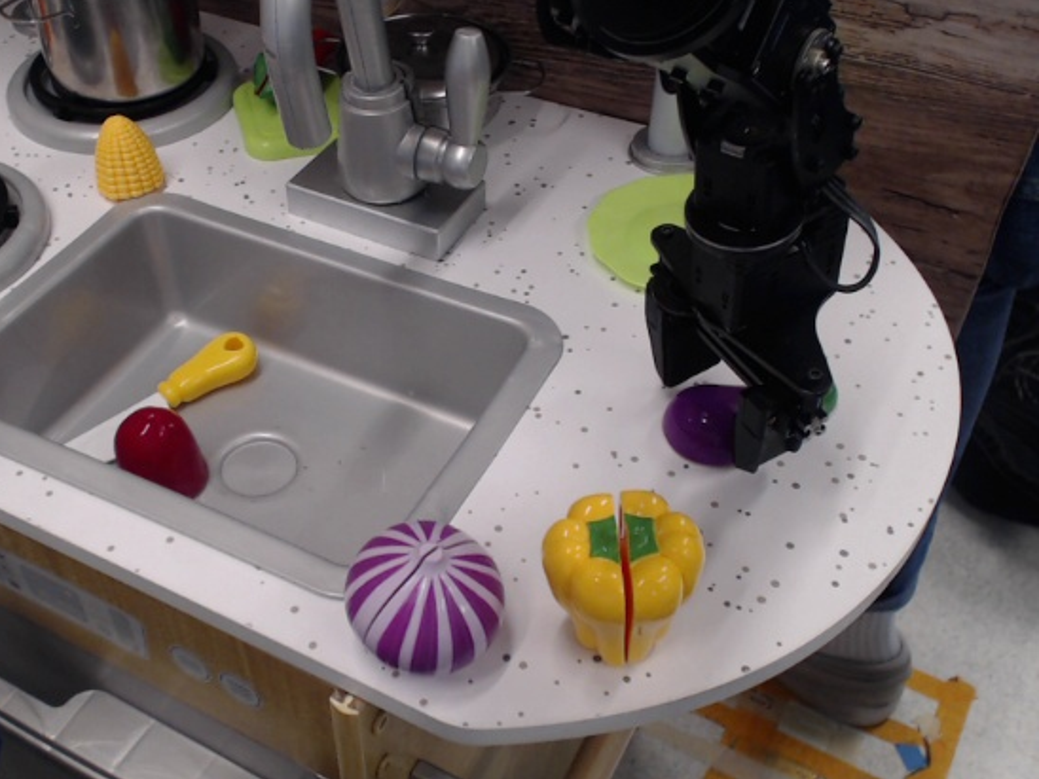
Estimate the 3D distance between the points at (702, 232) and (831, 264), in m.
0.06
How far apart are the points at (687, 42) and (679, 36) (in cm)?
0.4
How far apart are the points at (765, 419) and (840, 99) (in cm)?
11.6
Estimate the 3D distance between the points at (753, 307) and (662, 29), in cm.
15.9
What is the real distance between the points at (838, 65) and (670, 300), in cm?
13.0
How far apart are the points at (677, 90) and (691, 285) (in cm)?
9.1
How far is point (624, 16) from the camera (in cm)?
27.8
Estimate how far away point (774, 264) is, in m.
0.40
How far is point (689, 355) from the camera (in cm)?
48.4
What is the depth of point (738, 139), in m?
0.36
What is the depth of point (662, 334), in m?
0.47
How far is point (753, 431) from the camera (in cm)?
42.7
